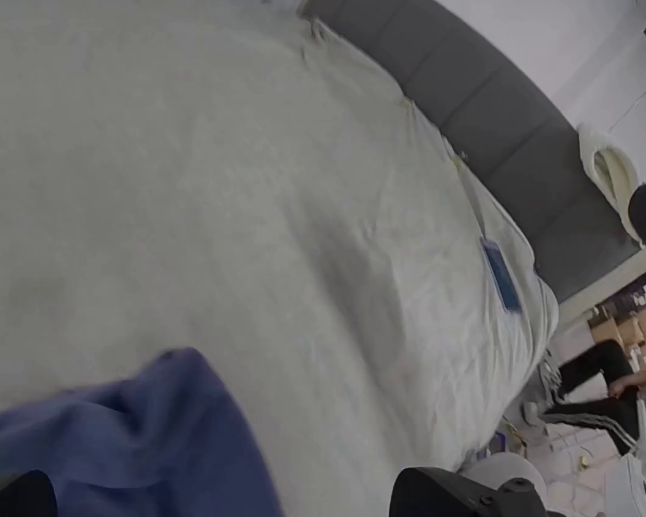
- Between pixel (353, 28) and pixel (56, 32), what's the distance in mm? Return JSON.
- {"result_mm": 797}
- How far back from the lens is pixel (473, 315) in mm? Return JSON.
- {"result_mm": 504}
- What's the distance from my viewpoint to pixel (56, 32) in mm? Return JSON.
- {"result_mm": 337}
- Give an estimate of the distance between pixel (513, 409) and pixel (473, 315). (Unit: mm) Return JSON.
- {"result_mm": 1331}
- Work out how far pixel (513, 409) is from the camera's viewpoint. (Unit: mm) Return JSON.
- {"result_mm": 1449}
- How far is pixel (406, 159) away from pixel (152, 154) in mm? Return JSON.
- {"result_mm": 468}
- I'd like the distance from the camera to pixel (406, 159). (Unit: mm) Return JSON.
- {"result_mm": 635}
- Depth to pixel (353, 28), please. (Unit: mm) Return JSON.
- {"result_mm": 894}
